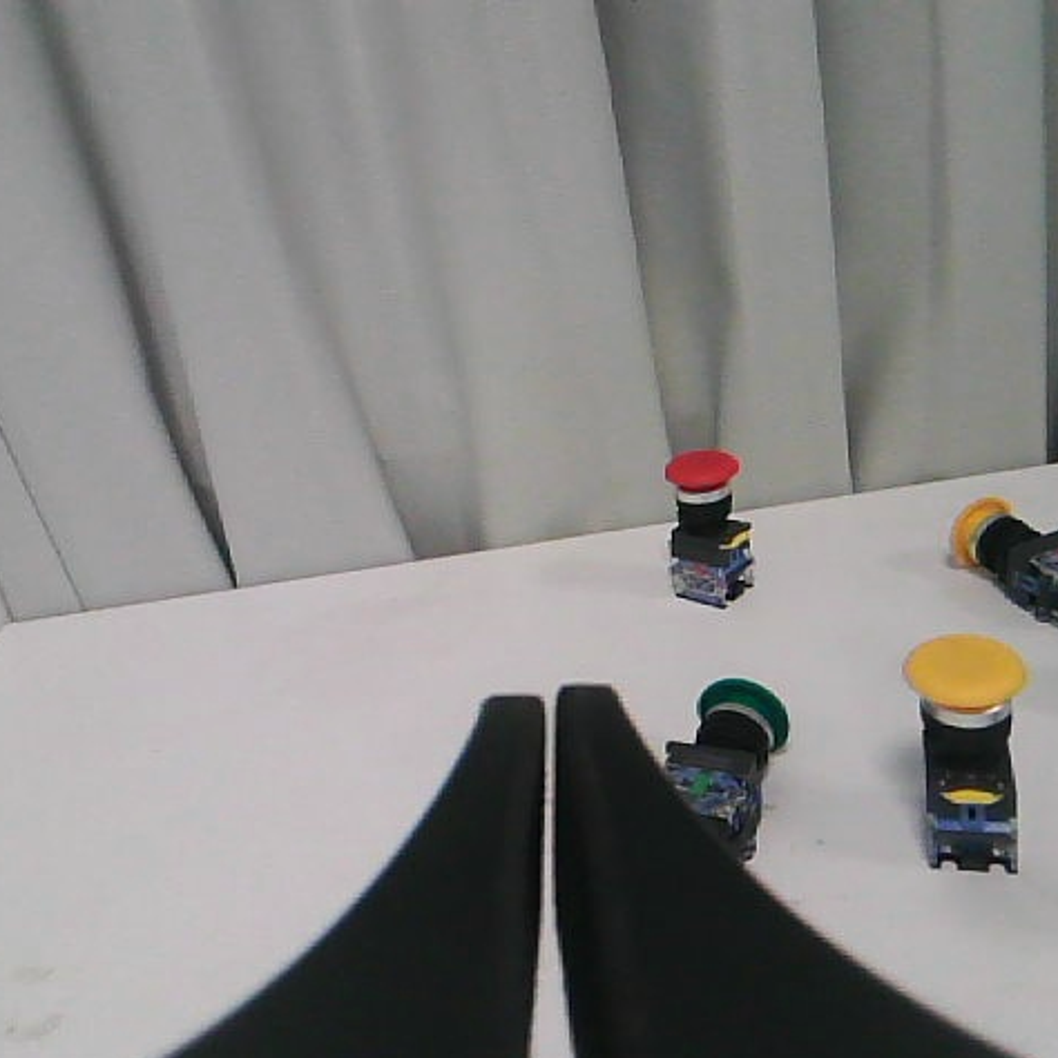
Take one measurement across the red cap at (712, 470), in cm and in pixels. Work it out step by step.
True size ≈ 3.7 cm
Endpoints: (666, 470), (739, 470)
Apparent size = 739 − 666 = 73 px
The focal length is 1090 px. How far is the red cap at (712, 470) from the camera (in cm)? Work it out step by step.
Distance = focal length × true size ÷ apparent size = 1090 × 3.7 ÷ 73 = 55.2 cm
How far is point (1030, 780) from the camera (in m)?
0.416
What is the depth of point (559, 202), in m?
0.584
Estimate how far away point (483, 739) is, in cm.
10.5
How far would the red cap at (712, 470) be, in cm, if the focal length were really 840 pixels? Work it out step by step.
Distance = focal length × true size ÷ apparent size = 840 × 3.7 ÷ 73 = 42.6 cm
